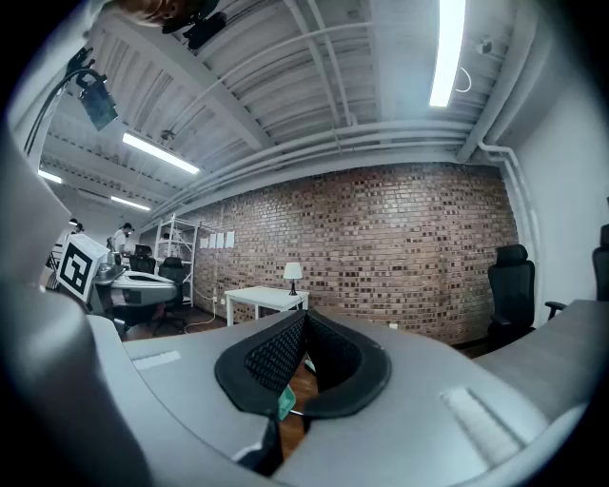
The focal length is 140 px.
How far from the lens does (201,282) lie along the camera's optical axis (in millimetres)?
2406

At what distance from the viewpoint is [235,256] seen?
216.2 centimetres

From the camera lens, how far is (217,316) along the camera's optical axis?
2.105m

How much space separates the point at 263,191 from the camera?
2.193 metres

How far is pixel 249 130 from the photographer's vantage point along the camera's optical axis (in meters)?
1.475

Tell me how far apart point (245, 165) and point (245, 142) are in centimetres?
41.9

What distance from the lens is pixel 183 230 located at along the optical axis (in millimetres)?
2966

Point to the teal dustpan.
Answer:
(284, 402)

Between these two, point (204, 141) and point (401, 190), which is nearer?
point (401, 190)

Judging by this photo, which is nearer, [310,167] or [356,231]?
[356,231]

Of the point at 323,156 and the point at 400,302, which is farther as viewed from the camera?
the point at 323,156

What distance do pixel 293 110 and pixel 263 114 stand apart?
39.4 centimetres

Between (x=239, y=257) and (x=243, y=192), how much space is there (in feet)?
3.720

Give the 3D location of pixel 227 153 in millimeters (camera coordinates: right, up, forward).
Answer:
(-1329, 1413, 2039)

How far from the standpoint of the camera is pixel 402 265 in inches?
52.37

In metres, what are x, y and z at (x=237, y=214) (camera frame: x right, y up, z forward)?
(-1.195, 0.389, 2.317)

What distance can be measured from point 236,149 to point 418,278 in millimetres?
3053

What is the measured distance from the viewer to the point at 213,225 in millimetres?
2525
